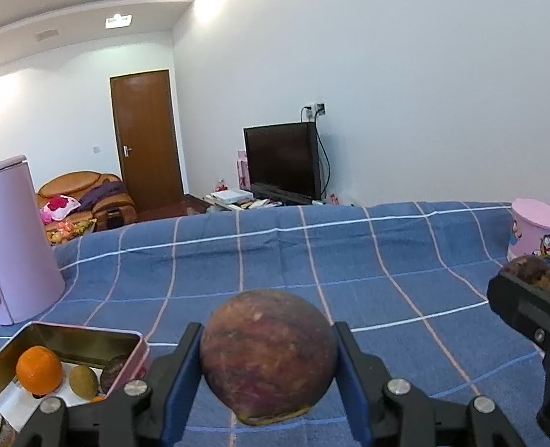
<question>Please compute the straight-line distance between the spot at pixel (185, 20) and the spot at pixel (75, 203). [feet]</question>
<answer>around 8.8 feet</answer>
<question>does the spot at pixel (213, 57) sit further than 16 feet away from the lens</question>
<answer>nope</answer>
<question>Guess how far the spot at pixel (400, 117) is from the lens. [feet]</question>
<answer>around 4.1 feet</answer>
